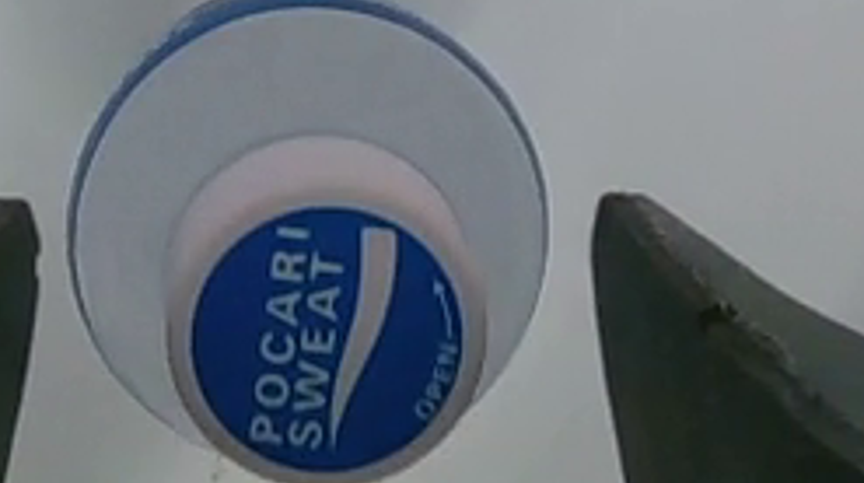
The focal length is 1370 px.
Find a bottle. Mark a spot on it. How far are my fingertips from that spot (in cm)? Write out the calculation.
Where the fingertips would meet: pixel (309, 225), depth ≈ 14.9 cm
Bottle: pixel (309, 194), depth ≈ 12.6 cm
Forward = object depth − fingertip depth = 12.6 − 14.9 = -2.3 cm
Right of the fingertips ≈ 0.0 cm
Down from the fingertips ≈ -0.6 cm
Total distance = √(forward² + right² + down²) = √((-2.3)² + 0.0² + (-0.6)²) = 2.4 cm
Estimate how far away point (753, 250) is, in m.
0.336
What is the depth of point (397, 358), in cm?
12.6
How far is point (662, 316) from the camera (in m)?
0.120
